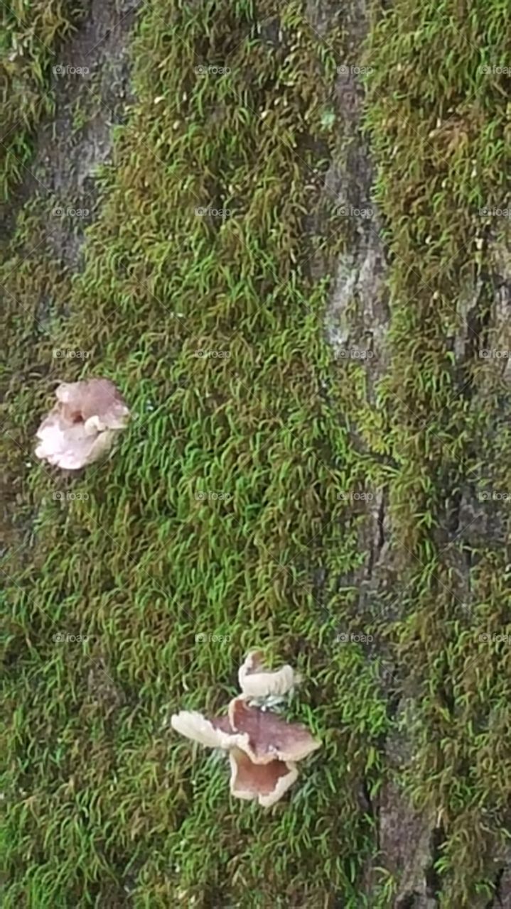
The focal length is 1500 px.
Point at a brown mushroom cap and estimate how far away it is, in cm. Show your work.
Location: (270, 734)
Edge pixels: (229, 714), (310, 753)
Apparent size = √((310 - 229)² + (753 - 714)²) = 90 px
Physical size ≈ 2.5 cm
Distance = focal length · physical size / apparent size = 1500 · 2.5 / 90 = 41.7 cm
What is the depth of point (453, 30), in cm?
41.6
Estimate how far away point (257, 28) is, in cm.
43.2
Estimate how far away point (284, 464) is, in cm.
43.2
